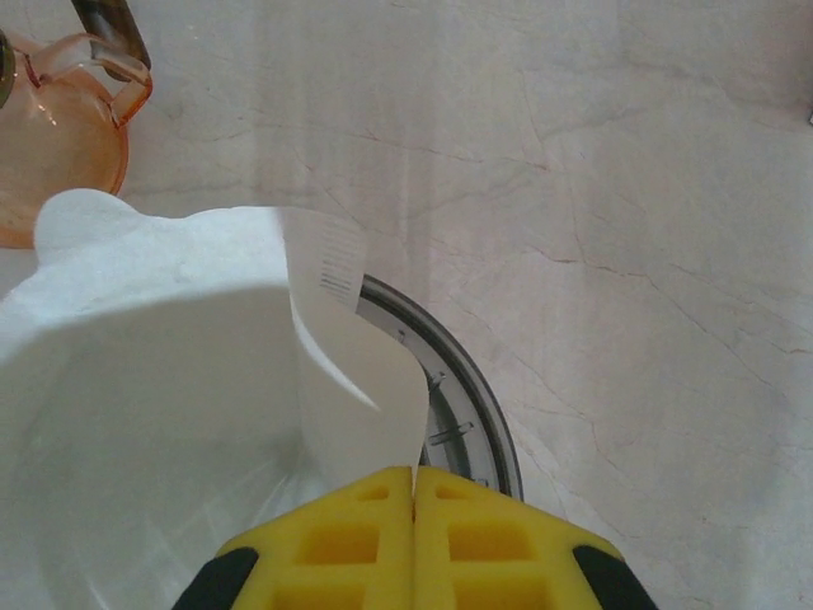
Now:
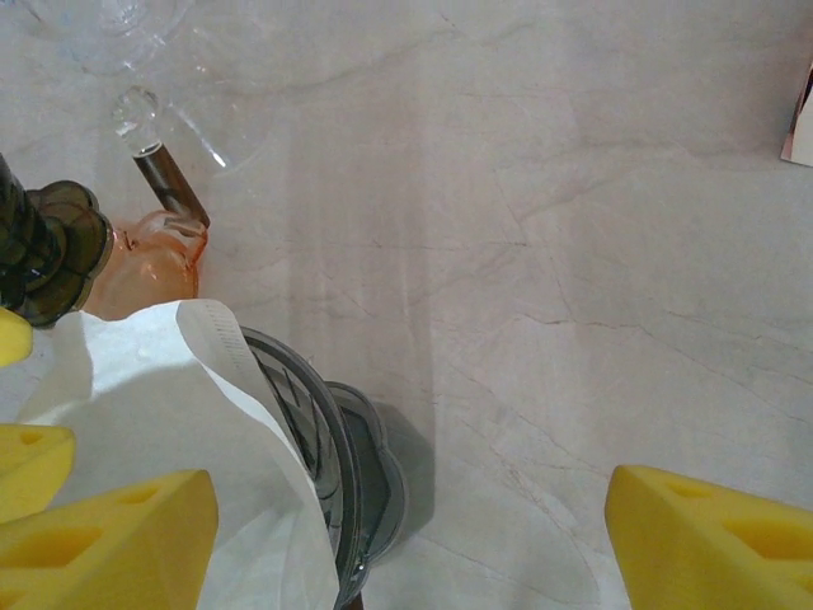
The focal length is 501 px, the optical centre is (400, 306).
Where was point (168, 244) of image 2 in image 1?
[87, 86]
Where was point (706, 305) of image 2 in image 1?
[712, 264]
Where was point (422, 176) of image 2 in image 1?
[435, 58]
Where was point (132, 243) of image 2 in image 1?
[41, 77]
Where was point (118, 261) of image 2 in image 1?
[22, 100]
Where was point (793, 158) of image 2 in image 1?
out of view
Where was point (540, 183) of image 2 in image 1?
[570, 98]
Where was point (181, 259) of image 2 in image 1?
[104, 111]
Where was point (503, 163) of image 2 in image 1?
[532, 64]
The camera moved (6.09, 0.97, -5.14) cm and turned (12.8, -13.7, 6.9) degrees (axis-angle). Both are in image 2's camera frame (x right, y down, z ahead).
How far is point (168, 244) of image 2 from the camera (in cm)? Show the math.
Match in image 1: (87, 86)
Lens distortion: small
Corrected for the turn = (87, 86) rotated by (-12.8, 13.7, -6.9) degrees = (233, 251)
Parallax in x = 233 − 168 = 65 px
Pixels from centre = 233 − 400 = -167 px
Depth = (focal length × move right − pixels from centre × move ahead) / parallax = (501 × 6.09 − (-167) × (-5.14)) / 65 = (3051.09 − 858.38) / 65 = 2192.71 / 65 = 33.7 cm
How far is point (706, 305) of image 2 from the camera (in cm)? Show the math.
Match in image 1: (712, 264)
Lens distortion: small
Corrected for the turn = (712, 264) rotated by (-12.8, 13.7, -6.9) degrees = (908, 326)
Parallax in x = 908 − 706 = 202 px
Pixels from centre = 908 − 400 = 508 px
Depth = (focal length × move right − pixels from centre × move ahead) / parallax = (501 × 6.09 − 508 × (-5.14)) / 202 = (3051.09 − (-2611.12)) / 202 = 5662.21 / 202 = 28.0 cm
